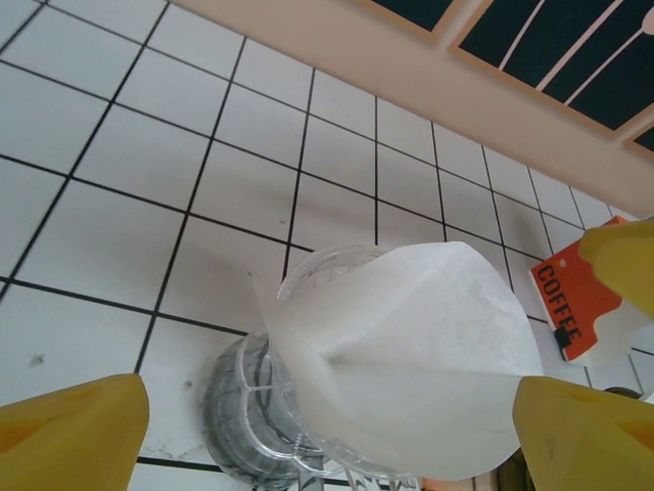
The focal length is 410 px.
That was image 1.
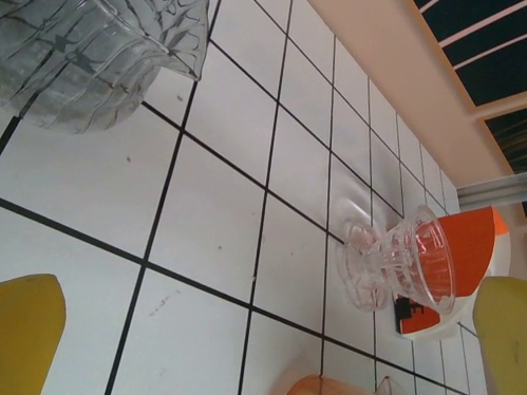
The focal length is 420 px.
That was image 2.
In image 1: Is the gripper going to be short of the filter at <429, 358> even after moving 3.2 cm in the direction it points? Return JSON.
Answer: {"estimate": true}
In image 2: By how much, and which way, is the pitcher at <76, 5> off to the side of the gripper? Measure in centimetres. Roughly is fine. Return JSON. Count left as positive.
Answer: {"left_cm": 8}
